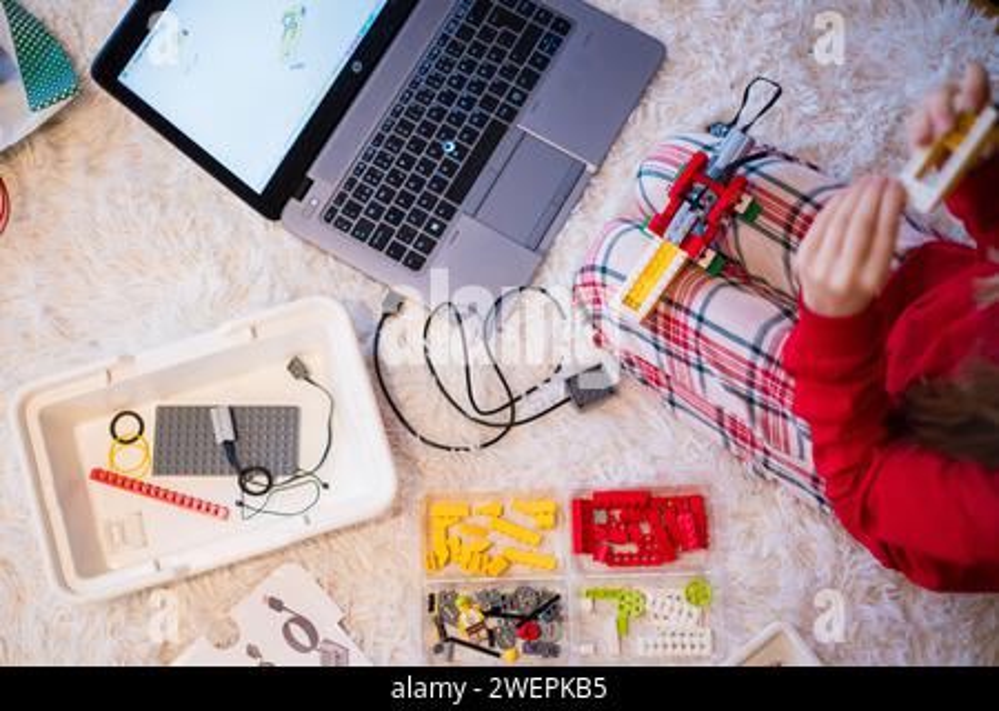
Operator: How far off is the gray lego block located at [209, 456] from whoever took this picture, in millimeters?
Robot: 1384 millimeters or so.
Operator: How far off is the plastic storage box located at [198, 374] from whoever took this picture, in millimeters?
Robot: 1384 millimeters or so.
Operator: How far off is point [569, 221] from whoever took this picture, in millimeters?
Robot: 1437 millimeters or so.
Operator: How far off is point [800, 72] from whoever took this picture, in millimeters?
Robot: 1467 millimeters or so.
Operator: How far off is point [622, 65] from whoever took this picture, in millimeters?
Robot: 1440 millimeters or so.
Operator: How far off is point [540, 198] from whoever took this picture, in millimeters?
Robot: 1420 millimeters or so.
